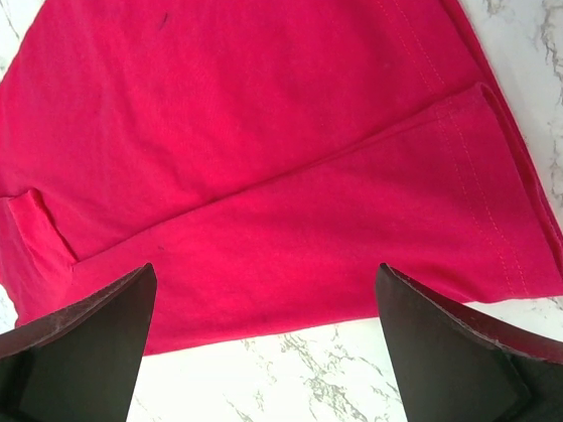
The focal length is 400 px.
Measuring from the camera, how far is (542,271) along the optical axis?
175mm

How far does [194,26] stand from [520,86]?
0.189 metres

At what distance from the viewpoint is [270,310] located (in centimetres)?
27.8

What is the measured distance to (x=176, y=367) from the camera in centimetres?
36.8

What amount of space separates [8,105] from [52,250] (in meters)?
0.160

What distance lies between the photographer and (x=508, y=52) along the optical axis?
17.2 cm

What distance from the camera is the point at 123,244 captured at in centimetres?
35.2

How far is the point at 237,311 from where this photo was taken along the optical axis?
0.974 feet

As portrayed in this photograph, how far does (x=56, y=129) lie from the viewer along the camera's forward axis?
367 millimetres

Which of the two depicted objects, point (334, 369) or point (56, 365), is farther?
point (334, 369)

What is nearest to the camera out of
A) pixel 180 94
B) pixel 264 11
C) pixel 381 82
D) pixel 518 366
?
pixel 518 366

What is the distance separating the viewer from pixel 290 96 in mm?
229

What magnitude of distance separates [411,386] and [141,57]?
0.897ft

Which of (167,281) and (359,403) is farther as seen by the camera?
(167,281)

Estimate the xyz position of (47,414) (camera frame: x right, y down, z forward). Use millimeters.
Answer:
(-47, 41, 75)

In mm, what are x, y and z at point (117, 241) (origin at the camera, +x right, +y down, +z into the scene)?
(-152, 28, 359)

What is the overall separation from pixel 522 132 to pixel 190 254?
0.754 feet

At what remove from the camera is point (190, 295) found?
321mm

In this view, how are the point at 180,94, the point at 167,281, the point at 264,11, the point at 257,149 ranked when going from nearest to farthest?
1. the point at 264,11
2. the point at 257,149
3. the point at 180,94
4. the point at 167,281

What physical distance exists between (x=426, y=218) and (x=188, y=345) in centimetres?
24.0

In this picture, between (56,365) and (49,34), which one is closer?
(56,365)

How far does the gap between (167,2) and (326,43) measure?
0.122 metres

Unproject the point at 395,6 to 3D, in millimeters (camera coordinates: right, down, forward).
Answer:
(54, -96, 189)
